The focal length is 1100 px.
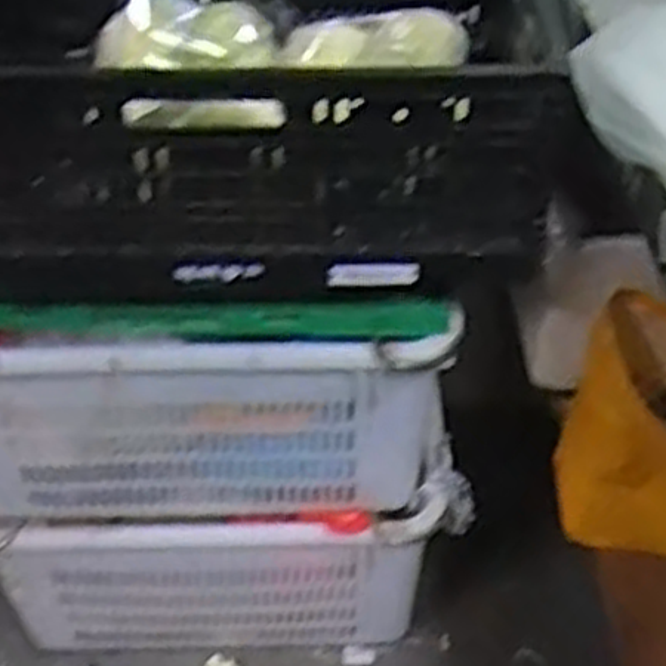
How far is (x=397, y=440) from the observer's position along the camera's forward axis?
1219mm

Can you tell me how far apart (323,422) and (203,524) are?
0.739 feet

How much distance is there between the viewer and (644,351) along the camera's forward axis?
3.515 ft

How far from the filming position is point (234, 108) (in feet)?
3.074

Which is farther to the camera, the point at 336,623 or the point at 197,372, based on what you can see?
the point at 336,623

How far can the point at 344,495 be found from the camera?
4.144 ft

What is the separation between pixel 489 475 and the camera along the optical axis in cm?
160.9

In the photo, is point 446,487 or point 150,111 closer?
point 150,111

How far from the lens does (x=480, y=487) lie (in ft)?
5.247

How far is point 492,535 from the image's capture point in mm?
1591

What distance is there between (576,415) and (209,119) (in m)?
0.472

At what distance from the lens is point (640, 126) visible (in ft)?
2.992

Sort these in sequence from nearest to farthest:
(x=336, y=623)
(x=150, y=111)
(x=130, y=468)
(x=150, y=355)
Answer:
(x=150, y=111)
(x=150, y=355)
(x=130, y=468)
(x=336, y=623)

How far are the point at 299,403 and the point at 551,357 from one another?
28.1 centimetres

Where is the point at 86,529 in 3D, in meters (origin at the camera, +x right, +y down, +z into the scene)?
(-0.290, 0.231, 1.289)

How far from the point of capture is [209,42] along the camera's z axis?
1.230 m

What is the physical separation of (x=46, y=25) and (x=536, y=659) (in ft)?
3.322

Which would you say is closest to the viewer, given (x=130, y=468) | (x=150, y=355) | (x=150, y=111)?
(x=150, y=111)

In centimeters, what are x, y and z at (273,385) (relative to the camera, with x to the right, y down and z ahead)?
(-6.2, 5.5, 113.9)

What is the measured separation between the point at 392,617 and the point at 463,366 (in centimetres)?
39.1

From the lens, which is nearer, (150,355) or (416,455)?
(150,355)

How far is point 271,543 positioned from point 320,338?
329mm

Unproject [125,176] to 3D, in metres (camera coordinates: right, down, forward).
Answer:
(-0.185, -0.138, 0.989)
